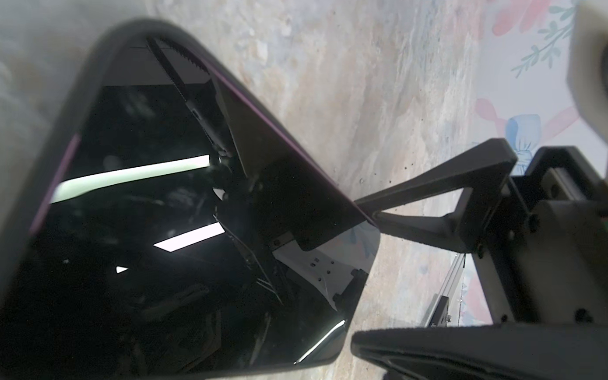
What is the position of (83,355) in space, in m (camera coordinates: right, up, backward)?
(-0.048, -0.034, -0.059)

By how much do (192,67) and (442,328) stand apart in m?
0.111

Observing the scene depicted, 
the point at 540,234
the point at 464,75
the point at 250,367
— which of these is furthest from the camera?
the point at 464,75

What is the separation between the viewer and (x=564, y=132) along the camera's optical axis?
0.510 meters

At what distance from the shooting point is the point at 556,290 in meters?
0.114

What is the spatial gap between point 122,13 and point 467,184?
5.80 inches

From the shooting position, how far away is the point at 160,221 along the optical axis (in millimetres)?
71

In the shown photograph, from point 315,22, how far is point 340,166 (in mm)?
63

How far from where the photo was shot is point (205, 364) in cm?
8.4

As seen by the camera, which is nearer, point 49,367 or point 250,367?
point 49,367

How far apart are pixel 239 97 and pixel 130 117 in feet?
0.096

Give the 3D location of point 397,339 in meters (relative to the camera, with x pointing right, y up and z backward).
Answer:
(0.035, -0.053, -0.107)

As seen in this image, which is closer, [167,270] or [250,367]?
[167,270]

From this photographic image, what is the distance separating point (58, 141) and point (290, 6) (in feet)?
0.293

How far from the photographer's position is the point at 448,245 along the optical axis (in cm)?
17.5

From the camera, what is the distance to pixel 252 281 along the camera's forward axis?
0.096 metres

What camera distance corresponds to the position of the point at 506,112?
54.8 cm

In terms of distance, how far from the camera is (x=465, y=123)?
456 millimetres

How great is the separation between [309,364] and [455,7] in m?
0.348

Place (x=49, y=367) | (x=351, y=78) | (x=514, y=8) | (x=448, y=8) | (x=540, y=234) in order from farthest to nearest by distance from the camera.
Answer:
(x=514, y=8) > (x=448, y=8) > (x=351, y=78) > (x=540, y=234) > (x=49, y=367)

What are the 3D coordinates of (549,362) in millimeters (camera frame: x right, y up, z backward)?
(72, -48, -85)

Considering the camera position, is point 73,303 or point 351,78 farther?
point 351,78

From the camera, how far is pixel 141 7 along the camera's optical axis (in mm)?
71
